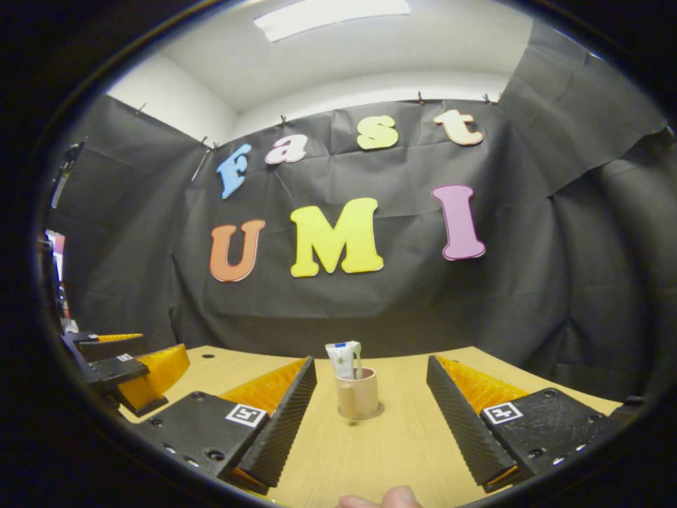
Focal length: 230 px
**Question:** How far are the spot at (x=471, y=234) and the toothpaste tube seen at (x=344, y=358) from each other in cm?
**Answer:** 62.6

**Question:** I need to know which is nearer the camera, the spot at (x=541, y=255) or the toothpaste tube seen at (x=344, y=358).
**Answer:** toothpaste tube seen at (x=344, y=358)

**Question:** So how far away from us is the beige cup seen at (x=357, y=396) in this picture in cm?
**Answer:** 31.4

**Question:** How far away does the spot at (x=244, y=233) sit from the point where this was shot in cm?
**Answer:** 99.5

